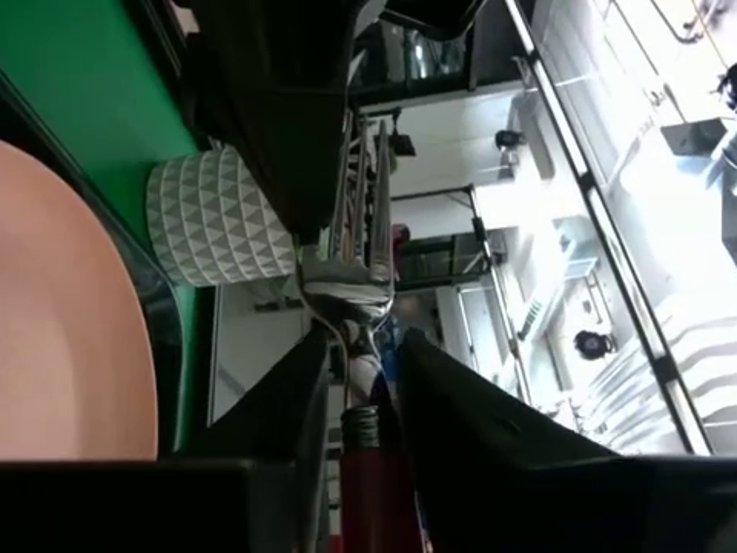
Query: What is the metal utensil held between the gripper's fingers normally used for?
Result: Picking up and eating food.
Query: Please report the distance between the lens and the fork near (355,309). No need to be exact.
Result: 0.1 m.
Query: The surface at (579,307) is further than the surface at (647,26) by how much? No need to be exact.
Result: 1.0 m.
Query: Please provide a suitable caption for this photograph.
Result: A dark gripper holds a metal fork above a green surface in a brightly lit workspace.
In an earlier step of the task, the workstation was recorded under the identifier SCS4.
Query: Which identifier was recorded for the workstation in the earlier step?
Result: The workstation was recorded under the identifier SCS4.
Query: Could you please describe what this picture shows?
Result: A wrist-level view shows a dark gripper holding a fork with a dark red handle, with a pink round object and a patterned white and grey container on a green surface and a bright room in the background.
